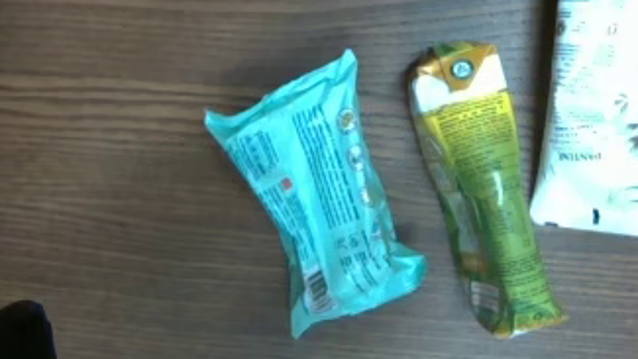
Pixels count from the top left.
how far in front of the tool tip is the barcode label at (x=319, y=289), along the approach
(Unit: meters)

0.177

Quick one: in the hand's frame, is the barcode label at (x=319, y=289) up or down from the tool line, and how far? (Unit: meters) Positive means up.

-0.147

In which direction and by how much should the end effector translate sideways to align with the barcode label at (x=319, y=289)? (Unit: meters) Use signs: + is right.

-0.028

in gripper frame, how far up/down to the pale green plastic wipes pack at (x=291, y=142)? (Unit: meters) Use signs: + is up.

-0.079

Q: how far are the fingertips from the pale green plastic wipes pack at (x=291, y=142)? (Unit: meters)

0.225

